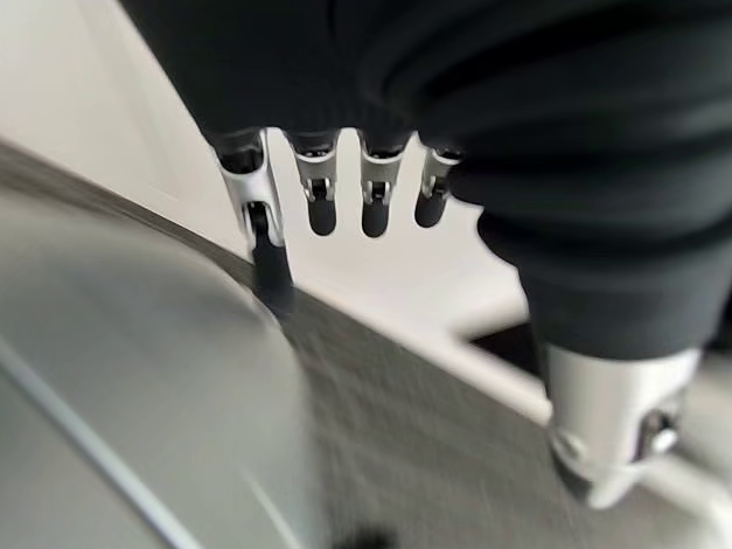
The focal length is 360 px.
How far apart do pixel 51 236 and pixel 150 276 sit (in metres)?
0.040

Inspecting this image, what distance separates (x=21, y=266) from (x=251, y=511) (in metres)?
0.134

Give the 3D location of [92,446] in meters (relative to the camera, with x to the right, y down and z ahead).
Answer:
(-0.088, 0.055, 0.115)

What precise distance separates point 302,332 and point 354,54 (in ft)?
1.728

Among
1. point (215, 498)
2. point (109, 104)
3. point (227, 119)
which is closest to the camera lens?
point (227, 119)

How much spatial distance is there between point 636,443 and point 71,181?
71.0 centimetres

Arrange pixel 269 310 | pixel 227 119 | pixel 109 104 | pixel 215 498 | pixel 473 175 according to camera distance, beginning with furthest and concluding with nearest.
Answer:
pixel 109 104
pixel 269 310
pixel 215 498
pixel 227 119
pixel 473 175

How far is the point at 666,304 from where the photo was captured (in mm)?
61

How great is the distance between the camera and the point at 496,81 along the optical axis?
5.3 centimetres

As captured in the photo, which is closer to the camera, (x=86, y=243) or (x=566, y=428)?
(x=566, y=428)

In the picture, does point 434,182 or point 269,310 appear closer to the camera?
point 434,182

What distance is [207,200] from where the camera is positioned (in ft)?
1.717

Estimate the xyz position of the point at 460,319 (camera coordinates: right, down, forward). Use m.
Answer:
(0.126, 0.061, 0.494)

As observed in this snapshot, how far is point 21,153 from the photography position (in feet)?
1.806

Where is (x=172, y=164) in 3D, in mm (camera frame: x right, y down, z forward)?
(-250, -141, 485)

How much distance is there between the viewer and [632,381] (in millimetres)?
78

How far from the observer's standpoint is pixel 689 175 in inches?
1.90

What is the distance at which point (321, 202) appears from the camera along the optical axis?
163mm

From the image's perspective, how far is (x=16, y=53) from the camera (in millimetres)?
415

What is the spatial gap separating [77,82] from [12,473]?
47.8 centimetres

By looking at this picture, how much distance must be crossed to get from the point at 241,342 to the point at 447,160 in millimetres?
125

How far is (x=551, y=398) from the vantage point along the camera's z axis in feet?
0.301

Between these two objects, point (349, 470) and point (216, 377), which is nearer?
point (216, 377)
